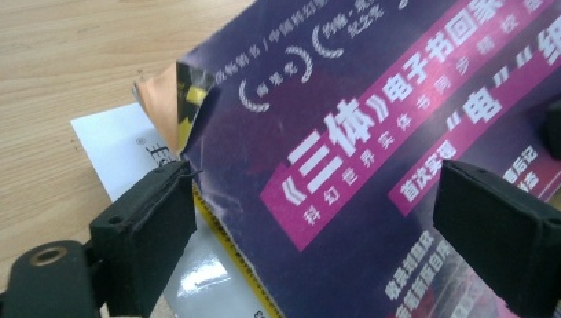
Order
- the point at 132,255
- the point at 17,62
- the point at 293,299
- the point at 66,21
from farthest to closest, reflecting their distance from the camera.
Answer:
the point at 66,21, the point at 17,62, the point at 293,299, the point at 132,255

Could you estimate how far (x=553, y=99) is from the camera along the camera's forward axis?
131 mm

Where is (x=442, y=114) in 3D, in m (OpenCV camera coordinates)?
(0.066, -0.018, 0.121)

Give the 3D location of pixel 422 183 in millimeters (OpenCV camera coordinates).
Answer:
(55, 10, 115)

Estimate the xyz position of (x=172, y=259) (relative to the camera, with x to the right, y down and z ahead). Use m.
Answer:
(-0.029, 0.027, 0.080)

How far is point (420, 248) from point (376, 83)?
6.5 centimetres

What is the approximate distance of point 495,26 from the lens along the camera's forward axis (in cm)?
12.9

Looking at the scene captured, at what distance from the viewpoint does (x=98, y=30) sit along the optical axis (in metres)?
0.201

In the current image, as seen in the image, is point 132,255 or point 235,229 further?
point 235,229

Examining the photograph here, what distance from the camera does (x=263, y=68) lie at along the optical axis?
0.114 meters

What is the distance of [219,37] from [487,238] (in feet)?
0.320

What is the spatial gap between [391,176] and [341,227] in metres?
0.028

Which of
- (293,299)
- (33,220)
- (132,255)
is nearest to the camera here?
(132,255)

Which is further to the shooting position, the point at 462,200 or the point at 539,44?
the point at 539,44

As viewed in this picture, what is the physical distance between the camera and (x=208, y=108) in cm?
9.5

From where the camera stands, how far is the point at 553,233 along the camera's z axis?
0.191 ft

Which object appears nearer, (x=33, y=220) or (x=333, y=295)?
(x=333, y=295)

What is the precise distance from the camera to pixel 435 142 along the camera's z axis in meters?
0.119

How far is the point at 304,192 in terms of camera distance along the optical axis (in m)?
0.110

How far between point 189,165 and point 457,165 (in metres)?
0.079

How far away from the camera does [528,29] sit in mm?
132

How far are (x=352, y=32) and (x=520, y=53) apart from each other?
0.078 m

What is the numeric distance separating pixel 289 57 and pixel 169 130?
0.053m
